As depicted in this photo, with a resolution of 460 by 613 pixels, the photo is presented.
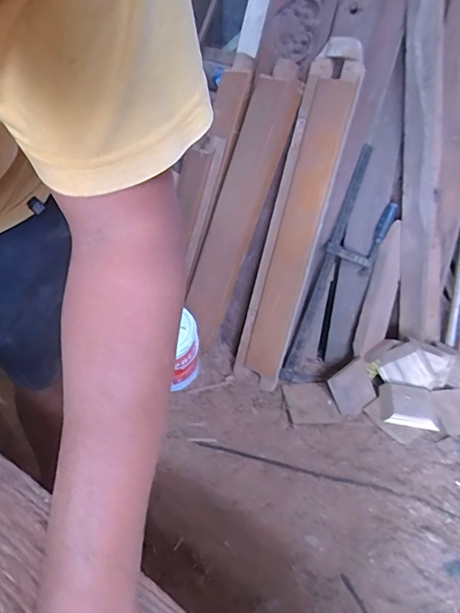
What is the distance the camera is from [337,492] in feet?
3.46

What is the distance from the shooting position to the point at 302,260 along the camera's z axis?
1.22 metres

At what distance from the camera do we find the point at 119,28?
21.3cm

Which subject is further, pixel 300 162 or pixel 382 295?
pixel 382 295

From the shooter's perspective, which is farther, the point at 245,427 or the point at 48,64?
the point at 245,427

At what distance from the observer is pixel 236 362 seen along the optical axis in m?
1.31

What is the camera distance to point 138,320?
272 millimetres

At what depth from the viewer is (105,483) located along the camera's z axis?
0.25m

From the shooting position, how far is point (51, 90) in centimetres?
21.6

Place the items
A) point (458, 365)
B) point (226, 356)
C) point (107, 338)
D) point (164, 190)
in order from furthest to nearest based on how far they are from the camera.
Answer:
1. point (226, 356)
2. point (458, 365)
3. point (164, 190)
4. point (107, 338)

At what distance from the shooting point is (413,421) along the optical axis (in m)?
1.15

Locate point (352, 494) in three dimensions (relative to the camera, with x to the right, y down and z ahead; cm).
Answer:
(29.4, 45.1, 105.1)

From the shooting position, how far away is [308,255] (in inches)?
47.30

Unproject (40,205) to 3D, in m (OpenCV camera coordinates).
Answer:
(-0.225, -0.121, 0.519)

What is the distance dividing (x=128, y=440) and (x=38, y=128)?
0.601ft

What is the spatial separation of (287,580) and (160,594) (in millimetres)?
747

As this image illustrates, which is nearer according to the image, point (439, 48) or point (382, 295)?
point (439, 48)

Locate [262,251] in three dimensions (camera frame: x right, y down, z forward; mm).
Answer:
(92, -157, 1250)

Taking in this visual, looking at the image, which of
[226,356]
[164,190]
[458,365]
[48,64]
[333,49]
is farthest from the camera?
[226,356]

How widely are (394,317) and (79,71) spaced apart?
4.180ft

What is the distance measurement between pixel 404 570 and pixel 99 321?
96.2 centimetres

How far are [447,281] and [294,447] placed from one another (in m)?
0.69

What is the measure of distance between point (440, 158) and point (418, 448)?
75.8 cm
